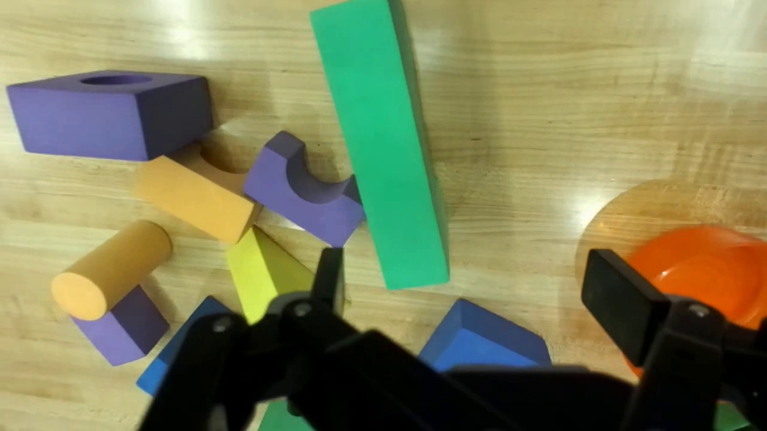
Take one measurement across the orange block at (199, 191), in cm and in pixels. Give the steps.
Actual size ~ 4.1 cm
Edge pixels: (184, 220), (213, 166)
Size in pixels = sqrt((213 - 184)**2 + (220 - 166)**2) = 61 px
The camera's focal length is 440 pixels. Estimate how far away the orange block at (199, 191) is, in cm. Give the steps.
Distance from the camera = focal length * actual size / size in pixels = 440 * 4.1 / 61 = 29.6 cm
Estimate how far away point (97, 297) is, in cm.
28.5
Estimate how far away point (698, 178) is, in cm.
27.9
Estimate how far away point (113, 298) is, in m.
0.293
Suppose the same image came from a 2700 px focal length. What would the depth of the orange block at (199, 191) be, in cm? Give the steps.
Distance from the camera = focal length * actual size / size in pixels = 2700 * 4.1 / 61 = 181.5 cm
